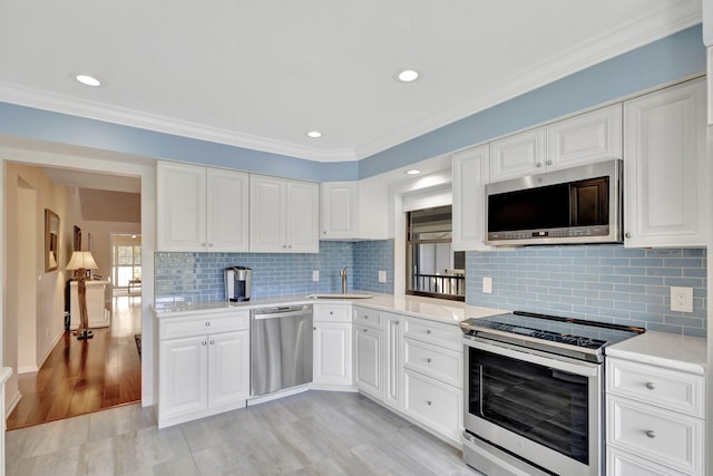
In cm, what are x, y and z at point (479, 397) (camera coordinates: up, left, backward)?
(-101, -78, -232)

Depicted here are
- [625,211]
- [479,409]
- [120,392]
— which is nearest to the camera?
[625,211]

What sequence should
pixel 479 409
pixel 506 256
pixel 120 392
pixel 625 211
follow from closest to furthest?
1. pixel 625 211
2. pixel 479 409
3. pixel 506 256
4. pixel 120 392

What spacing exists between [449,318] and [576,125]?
1.43m

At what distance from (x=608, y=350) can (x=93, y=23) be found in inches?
115

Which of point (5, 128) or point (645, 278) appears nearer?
point (645, 278)

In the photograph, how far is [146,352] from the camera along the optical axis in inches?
130

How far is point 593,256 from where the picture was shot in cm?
229

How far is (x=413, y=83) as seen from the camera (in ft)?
7.73

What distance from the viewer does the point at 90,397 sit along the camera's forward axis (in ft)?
11.3

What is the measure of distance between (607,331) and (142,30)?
293 centimetres

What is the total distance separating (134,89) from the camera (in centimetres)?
244

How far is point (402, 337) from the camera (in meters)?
2.94

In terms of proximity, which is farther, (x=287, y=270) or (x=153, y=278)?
(x=287, y=270)

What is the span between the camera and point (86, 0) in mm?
1593

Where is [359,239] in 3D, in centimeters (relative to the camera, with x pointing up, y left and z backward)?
(-1, -3, -399)

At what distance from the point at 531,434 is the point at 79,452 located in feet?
9.70

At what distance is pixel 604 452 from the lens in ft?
5.67

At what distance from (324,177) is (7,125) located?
8.21 ft

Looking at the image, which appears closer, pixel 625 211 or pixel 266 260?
pixel 625 211

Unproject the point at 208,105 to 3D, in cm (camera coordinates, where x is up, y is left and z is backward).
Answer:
(98, 109, -270)

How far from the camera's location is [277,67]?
7.07 feet

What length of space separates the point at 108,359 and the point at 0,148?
120 inches
